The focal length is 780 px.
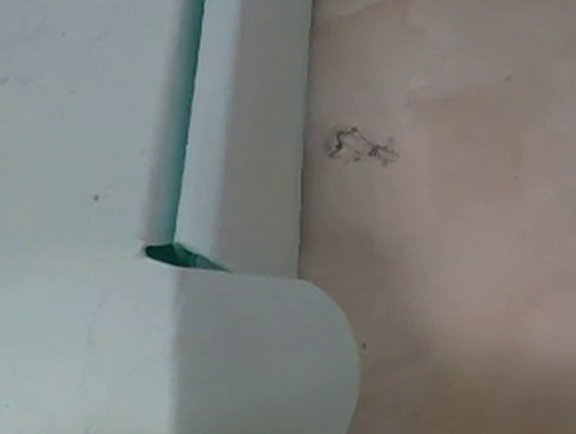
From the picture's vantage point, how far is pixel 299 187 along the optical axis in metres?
0.140

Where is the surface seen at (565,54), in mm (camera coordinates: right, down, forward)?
(47, -27, 140)

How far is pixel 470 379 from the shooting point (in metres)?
0.124

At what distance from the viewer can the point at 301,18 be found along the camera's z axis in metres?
0.146

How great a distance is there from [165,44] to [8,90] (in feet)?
0.083

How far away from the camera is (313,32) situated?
15.9 centimetres

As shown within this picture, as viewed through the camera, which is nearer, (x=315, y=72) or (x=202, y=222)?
(x=202, y=222)

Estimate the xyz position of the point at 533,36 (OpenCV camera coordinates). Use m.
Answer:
(0.043, -0.031, 0.144)

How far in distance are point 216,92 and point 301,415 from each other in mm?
45

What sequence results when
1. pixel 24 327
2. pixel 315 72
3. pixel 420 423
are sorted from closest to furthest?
1. pixel 24 327
2. pixel 420 423
3. pixel 315 72

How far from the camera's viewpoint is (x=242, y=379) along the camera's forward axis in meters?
0.093

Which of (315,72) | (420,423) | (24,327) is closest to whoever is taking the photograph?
(24,327)

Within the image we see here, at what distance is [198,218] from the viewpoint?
3.94 inches

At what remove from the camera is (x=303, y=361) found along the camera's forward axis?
3.88 inches

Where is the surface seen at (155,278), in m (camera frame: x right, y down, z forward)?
(-0.017, 0.008, 0.097)

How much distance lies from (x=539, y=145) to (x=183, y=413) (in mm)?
79

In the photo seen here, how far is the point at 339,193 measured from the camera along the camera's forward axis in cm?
14.4

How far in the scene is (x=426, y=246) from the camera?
13.5 cm

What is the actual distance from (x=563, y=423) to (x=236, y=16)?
0.250 ft

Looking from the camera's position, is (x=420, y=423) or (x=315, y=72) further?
(x=315, y=72)

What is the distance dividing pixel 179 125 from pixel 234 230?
0.016 metres
